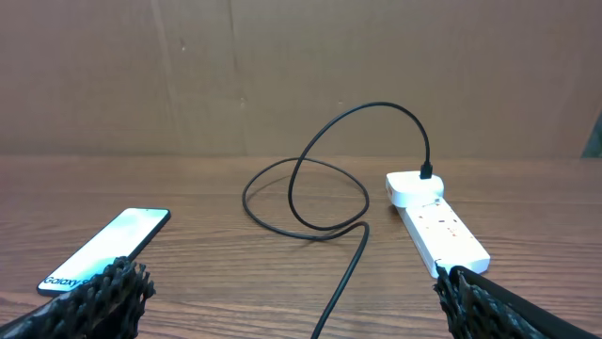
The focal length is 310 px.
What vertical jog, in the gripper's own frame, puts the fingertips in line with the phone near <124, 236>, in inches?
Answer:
down: 6.9
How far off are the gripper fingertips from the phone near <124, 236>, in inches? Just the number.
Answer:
15.0
